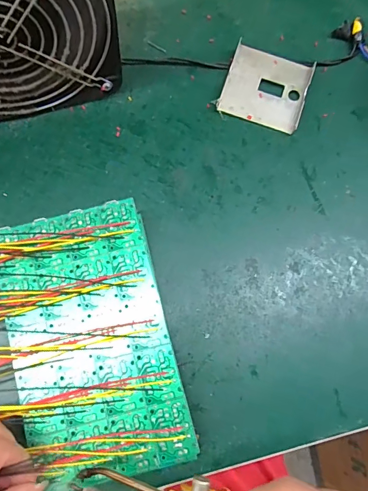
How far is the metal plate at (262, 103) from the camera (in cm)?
32.3
